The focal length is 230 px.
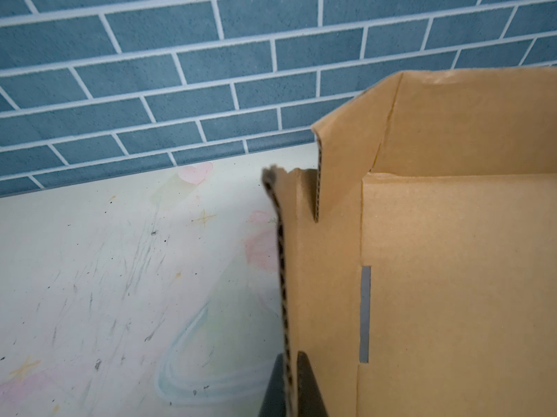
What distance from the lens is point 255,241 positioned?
0.27 meters

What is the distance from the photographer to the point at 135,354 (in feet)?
0.67

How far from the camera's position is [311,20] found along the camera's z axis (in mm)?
316

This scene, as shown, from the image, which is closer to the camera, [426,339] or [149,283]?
[426,339]

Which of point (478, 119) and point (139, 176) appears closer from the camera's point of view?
point (478, 119)

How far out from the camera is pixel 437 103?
0.368 ft

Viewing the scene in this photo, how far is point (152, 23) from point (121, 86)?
0.09 m

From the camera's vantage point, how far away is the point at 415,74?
0.353 ft

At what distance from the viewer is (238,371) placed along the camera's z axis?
0.603 feet

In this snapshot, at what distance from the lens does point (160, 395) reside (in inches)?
7.08

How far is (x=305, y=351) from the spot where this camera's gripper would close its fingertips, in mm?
9

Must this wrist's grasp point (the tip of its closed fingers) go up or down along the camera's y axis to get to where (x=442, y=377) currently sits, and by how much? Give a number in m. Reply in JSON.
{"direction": "down", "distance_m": 0.042}

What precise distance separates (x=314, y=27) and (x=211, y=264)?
30.9cm

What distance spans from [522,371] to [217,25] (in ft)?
1.37

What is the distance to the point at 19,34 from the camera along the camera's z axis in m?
0.29

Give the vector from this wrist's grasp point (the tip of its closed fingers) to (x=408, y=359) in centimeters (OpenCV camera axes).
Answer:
(7.9, 3.2, 4.9)

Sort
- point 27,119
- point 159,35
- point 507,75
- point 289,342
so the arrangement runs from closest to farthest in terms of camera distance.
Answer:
point 289,342
point 507,75
point 159,35
point 27,119

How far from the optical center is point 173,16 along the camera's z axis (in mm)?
298

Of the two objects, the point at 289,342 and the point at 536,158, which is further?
the point at 536,158

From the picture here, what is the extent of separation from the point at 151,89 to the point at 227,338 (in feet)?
1.06

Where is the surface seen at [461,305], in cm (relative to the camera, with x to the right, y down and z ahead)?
(11.5, 5.7, 13.7)

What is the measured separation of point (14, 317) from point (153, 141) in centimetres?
26.2

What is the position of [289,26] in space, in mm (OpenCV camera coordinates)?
(15, -215, 317)

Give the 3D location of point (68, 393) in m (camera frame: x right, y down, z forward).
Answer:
(-0.172, 0.142, 0.189)

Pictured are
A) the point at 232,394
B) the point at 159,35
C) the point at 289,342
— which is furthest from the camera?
the point at 159,35

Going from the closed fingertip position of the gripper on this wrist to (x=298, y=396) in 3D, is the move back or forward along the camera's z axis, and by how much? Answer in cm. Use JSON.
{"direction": "back", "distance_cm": 2.4}

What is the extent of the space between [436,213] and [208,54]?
32.6 centimetres
